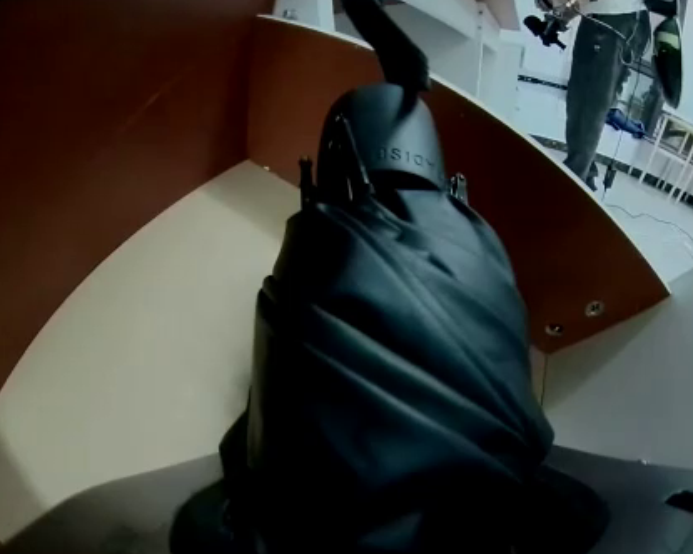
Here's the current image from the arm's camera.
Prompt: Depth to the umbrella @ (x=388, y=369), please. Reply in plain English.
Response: 69 mm.

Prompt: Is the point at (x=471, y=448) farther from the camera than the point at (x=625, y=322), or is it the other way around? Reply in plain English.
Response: The point at (x=625, y=322) is more distant.

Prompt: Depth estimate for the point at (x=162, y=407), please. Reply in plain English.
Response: The camera is 93 mm from the point at (x=162, y=407).

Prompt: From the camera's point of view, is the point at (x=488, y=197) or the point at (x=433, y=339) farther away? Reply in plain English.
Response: The point at (x=488, y=197) sits farther back.

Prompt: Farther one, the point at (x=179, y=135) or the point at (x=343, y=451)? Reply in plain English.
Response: the point at (x=179, y=135)

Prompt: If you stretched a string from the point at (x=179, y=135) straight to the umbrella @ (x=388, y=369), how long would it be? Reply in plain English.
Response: Close to 162 mm.

